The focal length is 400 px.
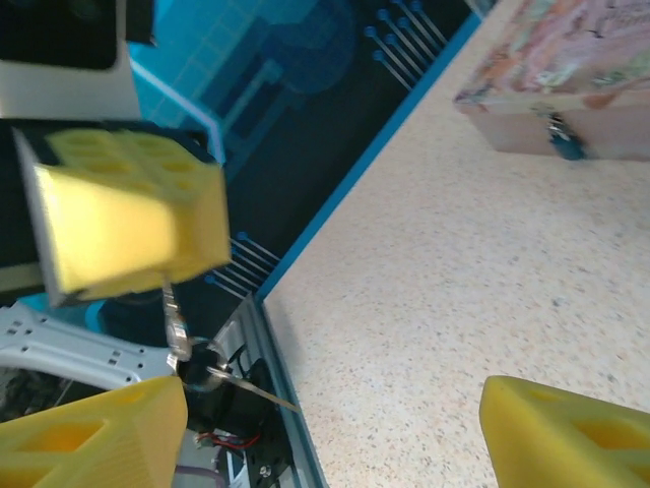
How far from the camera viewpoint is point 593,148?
0.358 metres

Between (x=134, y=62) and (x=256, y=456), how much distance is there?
2.032 feet

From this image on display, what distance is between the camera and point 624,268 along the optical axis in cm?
30.2

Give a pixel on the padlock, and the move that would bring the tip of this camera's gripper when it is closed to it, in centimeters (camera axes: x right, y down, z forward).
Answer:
(562, 140), offset (21.5, -13.3, 27.0)

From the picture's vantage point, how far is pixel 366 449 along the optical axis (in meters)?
0.394

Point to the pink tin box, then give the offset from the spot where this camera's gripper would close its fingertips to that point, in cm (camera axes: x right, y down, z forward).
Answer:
(569, 71), offset (20.6, -18.5, 24.3)

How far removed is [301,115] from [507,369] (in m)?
0.575

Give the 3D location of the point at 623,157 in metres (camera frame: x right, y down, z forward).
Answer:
(0.260, -0.080, 0.345)

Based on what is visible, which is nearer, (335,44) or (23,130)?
(23,130)

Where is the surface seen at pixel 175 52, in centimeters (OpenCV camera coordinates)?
(-24.8, -32.0, 64.6)

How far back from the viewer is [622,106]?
293 millimetres

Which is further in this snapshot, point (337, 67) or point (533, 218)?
point (337, 67)

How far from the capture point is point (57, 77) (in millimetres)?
141

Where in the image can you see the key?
(175, 320)

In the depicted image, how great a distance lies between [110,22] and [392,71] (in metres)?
0.704

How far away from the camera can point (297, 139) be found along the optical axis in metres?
0.755

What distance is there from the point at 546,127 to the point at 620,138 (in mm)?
61

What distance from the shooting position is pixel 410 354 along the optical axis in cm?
41.7

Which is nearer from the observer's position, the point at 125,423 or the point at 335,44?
the point at 125,423

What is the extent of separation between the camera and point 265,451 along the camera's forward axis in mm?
500
